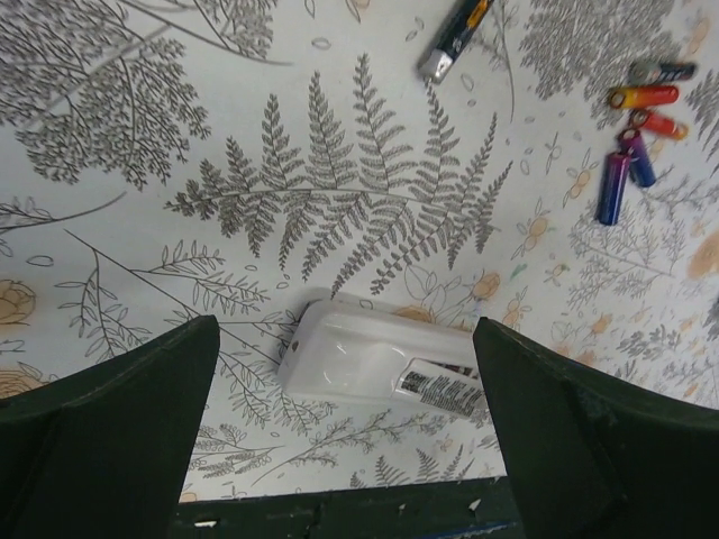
* **the spot at pixel (99, 266) distance from lens:** 6.0 inches.
* **the spot at pixel (390, 129) z distance from camera:** 7.0 inches.
* **straight-line distance the spot at pixel (435, 362) to the spot at pixel (26, 482):** 7.3 inches.
* **the spot at pixel (99, 266) ↔ the spot at pixel (376, 294) distance:** 4.7 inches.
* **the spot at pixel (673, 180) z distance from camera:** 11.1 inches.
